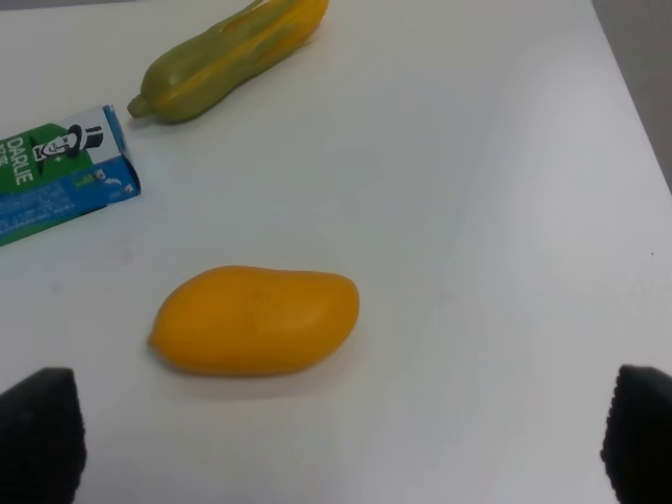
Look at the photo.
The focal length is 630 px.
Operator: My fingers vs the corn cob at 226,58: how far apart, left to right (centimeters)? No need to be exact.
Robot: Left by 9 cm.
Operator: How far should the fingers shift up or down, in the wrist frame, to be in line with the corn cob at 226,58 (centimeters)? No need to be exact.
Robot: Up by 3 cm.
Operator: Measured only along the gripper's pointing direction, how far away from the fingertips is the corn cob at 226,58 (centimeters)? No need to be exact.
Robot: Roughly 43 cm.
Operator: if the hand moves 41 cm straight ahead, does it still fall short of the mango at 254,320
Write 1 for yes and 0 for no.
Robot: 0
